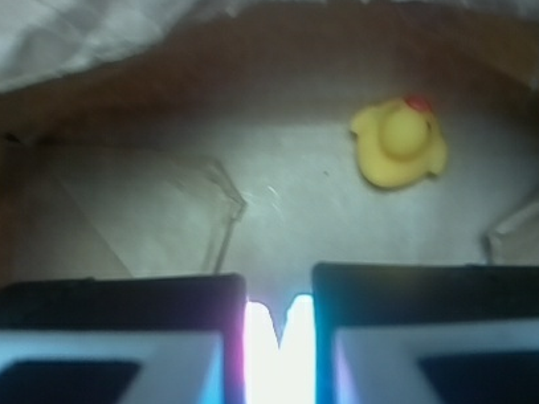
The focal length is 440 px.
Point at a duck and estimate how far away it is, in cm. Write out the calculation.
Position in the image: (403, 149)
Edge pixels: (356, 156), (440, 128)
Size in the image = sqrt((440 - 356)^2 + (156 - 128)^2) = 89 px
Real size: about 3.3 cm
Distance from the camera = focal length * real size / size in the image = 440 * 3.3 / 89 = 16.3 cm
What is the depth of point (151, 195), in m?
0.18
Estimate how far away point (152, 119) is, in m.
0.18
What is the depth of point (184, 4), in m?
0.09
